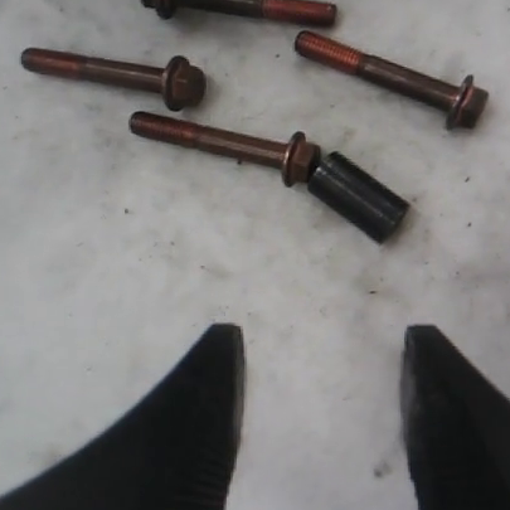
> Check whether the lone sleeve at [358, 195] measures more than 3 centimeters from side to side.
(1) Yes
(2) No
2
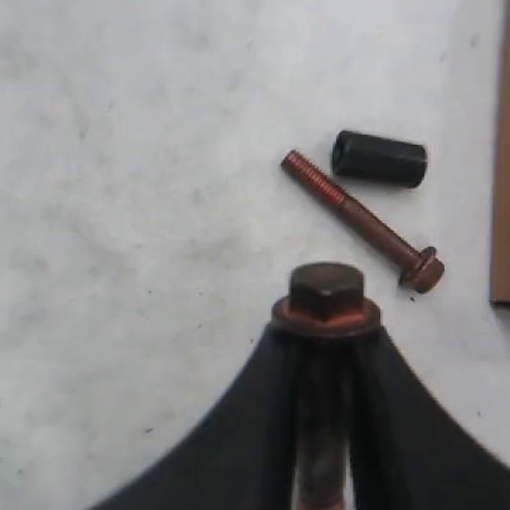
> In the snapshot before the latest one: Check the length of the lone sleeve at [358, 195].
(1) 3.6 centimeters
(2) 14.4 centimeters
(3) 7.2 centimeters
1
